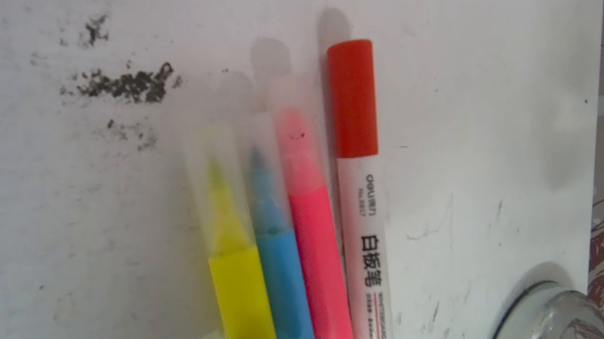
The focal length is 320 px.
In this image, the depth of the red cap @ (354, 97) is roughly 11 cm.
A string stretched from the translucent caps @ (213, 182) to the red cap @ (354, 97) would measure 6 cm.
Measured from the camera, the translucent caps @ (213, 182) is 10 cm away.
